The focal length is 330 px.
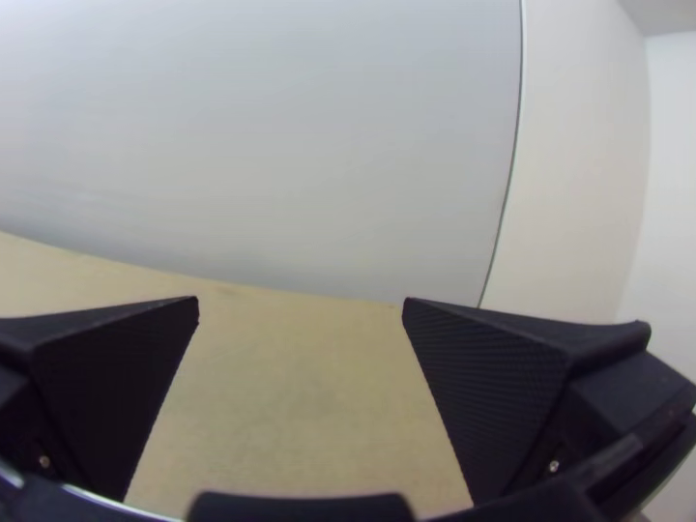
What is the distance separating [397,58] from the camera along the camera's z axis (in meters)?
0.573

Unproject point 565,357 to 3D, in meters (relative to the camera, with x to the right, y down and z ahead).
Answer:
(0.038, 0.018, 0.047)

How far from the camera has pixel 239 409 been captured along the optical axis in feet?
0.884

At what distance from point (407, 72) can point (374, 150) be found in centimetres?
18.4

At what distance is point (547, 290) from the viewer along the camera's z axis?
0.744 m

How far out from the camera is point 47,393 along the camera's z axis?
3.5 cm

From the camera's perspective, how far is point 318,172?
0.594m

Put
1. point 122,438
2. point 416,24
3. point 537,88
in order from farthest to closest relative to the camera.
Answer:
1. point 537,88
2. point 416,24
3. point 122,438

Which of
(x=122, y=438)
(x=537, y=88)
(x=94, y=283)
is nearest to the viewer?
(x=122, y=438)

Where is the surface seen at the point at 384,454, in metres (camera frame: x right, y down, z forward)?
(0.037, 0.171, 0.256)

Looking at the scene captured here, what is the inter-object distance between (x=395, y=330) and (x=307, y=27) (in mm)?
563

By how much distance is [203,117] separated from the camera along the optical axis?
1.656 feet

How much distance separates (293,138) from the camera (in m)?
0.563

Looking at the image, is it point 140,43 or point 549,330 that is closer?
point 549,330

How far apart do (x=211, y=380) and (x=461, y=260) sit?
614 mm

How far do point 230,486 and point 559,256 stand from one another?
0.821m

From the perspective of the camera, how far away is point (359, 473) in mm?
230

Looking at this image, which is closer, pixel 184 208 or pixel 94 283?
pixel 94 283

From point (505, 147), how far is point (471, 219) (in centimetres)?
20.0

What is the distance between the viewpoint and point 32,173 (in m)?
0.418

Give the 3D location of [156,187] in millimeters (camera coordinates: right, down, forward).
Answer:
(-342, -127, 514)

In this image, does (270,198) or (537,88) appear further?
(537,88)

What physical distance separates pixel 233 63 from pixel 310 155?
226 millimetres
